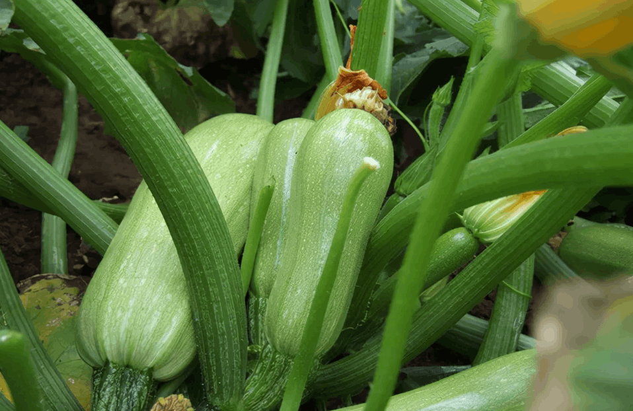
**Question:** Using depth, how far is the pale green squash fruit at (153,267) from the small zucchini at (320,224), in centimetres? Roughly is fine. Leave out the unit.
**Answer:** 12

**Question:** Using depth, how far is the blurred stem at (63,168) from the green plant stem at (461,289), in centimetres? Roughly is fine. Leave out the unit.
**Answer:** 41

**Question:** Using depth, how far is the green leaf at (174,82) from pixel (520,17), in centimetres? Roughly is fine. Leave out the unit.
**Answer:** 61

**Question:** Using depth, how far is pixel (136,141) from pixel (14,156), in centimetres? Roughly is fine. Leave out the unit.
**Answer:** 20

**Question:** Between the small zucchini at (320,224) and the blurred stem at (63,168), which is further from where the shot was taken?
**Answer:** blurred stem

